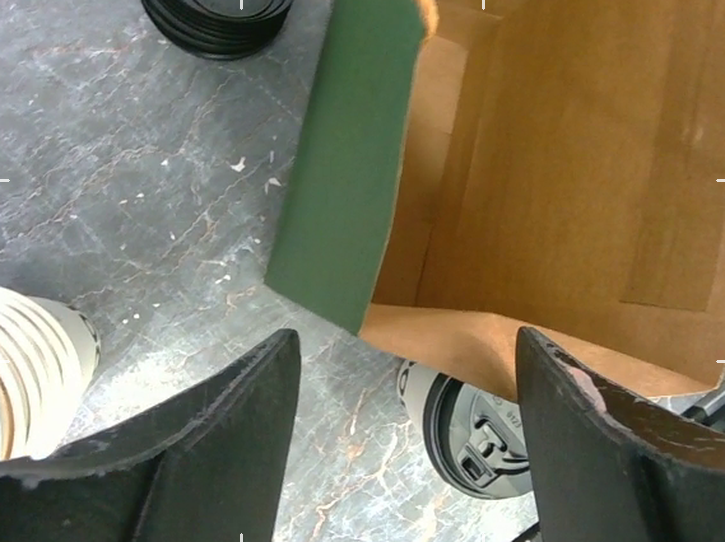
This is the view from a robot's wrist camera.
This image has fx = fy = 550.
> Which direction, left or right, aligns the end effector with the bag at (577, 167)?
Right
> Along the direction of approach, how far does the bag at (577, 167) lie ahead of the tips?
4.4 inches
